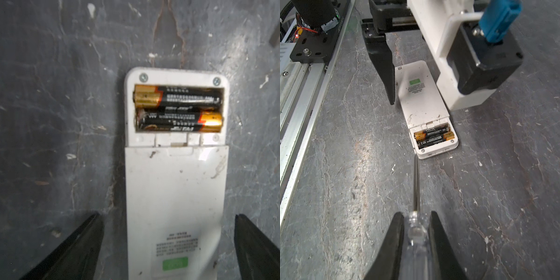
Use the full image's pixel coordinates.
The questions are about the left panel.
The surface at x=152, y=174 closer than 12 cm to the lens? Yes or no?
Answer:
yes
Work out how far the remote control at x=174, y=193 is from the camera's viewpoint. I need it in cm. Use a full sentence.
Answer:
In this image, the depth of the remote control at x=174, y=193 is roughly 8.2 cm.
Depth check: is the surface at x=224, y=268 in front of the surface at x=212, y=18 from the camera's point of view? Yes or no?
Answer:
no
